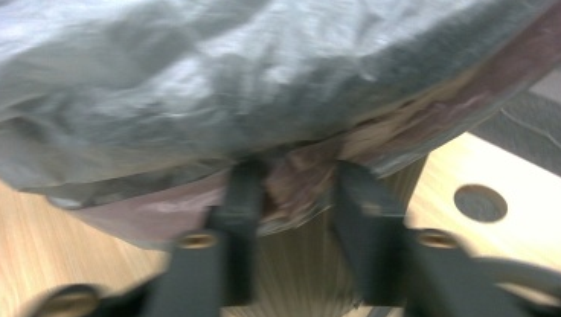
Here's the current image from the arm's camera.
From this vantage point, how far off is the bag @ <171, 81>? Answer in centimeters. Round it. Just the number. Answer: 8
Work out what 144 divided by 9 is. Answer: 16
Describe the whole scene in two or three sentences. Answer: A crinkled, silvery plastic bag with a reddish-brown part hangs across the upper part of the view. Two blurry dark gripper fingers reach up towards it from the bottom edge. Behind them is a pale wood-coloured surface with a dark round spot on the right.
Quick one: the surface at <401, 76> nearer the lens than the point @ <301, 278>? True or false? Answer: true
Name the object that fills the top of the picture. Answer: A crinkled silvery plastic bag
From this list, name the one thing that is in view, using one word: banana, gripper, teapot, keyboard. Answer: Gripper
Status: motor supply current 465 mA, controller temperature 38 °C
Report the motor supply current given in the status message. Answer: 465 mA
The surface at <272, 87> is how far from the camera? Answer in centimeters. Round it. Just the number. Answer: 9
